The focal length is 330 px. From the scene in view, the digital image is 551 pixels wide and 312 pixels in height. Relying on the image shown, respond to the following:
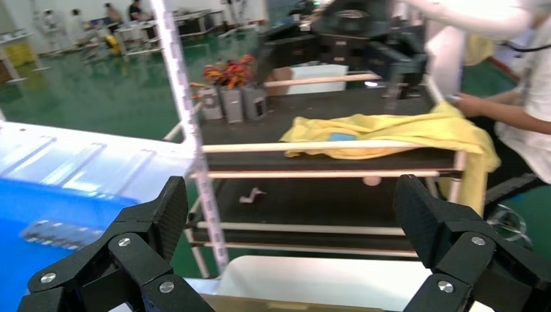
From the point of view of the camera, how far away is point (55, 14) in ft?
18.47

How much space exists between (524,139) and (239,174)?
103.4cm

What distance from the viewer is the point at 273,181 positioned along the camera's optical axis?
5.695ft

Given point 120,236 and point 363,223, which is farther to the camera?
point 363,223

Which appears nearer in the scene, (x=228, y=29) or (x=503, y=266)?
(x=503, y=266)

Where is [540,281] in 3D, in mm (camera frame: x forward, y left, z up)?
(90, -74, -35)

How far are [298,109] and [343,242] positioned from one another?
2.097 feet

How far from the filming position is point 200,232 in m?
1.46

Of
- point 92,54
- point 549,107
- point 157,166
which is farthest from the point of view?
point 92,54

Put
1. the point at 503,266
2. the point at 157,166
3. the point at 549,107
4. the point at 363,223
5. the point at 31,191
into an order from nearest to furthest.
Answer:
the point at 503,266, the point at 31,191, the point at 157,166, the point at 549,107, the point at 363,223

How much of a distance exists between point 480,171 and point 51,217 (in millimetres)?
1148

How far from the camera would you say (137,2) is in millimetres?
5627

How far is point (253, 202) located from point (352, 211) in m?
0.47

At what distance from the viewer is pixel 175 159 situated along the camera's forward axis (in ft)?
2.17

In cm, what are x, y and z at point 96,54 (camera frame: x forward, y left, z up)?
(564.4, 308.9, 174.6)

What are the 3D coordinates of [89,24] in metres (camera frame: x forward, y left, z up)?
(5.764, 3.267, 2.310)

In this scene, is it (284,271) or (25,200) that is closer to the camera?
(25,200)

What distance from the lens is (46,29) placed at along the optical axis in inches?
223.35

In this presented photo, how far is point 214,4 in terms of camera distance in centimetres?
559.4

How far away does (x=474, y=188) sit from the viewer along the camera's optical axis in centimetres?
108.3

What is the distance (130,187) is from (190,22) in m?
5.54

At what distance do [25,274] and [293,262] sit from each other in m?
0.55

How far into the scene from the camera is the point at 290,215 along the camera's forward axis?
1.50 meters
